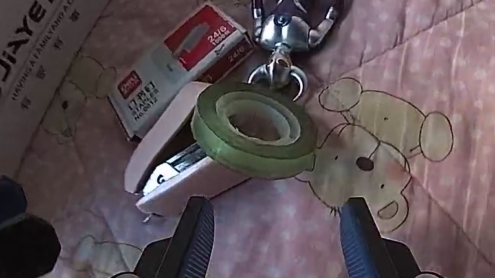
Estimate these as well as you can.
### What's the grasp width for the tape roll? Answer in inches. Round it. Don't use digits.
two inches

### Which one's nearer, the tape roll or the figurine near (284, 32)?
the tape roll

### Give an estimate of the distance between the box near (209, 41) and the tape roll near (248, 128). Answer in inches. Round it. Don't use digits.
two inches

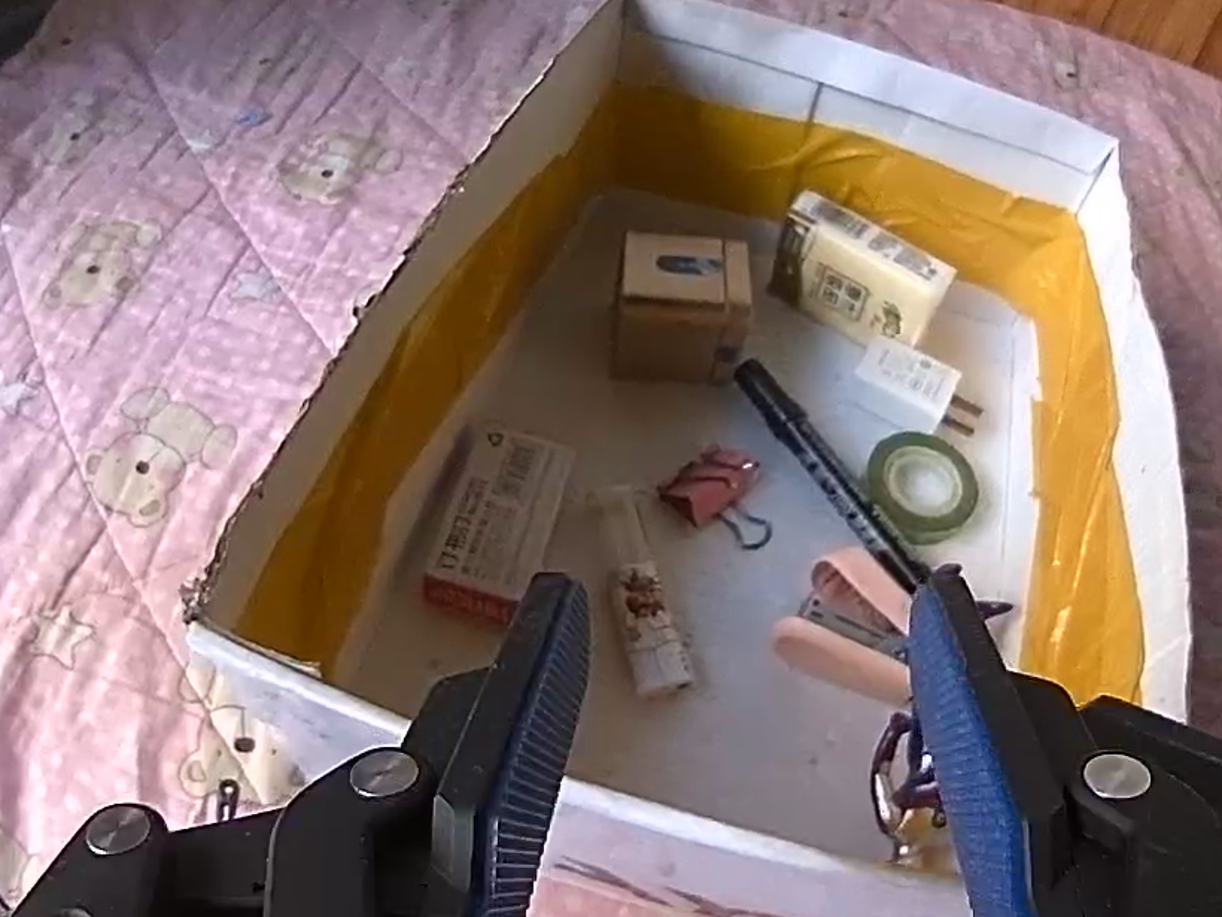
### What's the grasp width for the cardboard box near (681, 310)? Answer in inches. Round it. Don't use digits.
two inches

